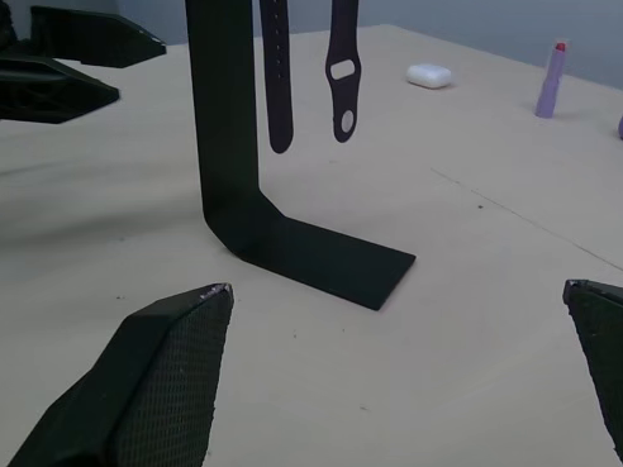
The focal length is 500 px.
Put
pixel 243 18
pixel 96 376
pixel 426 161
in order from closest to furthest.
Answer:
pixel 96 376 < pixel 243 18 < pixel 426 161

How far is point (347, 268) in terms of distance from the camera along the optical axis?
0.28 metres

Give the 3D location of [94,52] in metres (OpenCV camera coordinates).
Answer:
(-0.127, -0.106, 0.301)

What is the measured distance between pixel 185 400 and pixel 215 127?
0.697 ft

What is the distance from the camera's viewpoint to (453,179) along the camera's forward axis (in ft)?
1.28

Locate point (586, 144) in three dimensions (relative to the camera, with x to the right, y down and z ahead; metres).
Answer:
(0.265, -0.086, 0.459)

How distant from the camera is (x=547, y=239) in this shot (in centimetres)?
31.3

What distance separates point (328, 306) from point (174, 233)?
0.12 meters

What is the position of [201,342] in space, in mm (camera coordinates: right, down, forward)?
(-18, 18, 85)

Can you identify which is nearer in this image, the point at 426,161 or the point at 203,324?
the point at 203,324

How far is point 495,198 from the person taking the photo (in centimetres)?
36.3

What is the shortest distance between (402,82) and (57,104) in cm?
45.9

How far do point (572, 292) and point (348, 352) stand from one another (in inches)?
5.67

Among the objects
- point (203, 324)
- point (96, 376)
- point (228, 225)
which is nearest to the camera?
point (96, 376)

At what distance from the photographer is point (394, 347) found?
0.23m

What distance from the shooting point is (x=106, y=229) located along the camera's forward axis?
12.50 inches

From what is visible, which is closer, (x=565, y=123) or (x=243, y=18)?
(x=243, y=18)

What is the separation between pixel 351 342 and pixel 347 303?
0.03 metres

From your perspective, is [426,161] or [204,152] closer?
[204,152]

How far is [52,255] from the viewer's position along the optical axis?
295mm

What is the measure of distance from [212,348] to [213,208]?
216 millimetres

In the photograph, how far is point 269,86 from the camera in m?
0.26

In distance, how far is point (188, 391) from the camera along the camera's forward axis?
0.08 meters
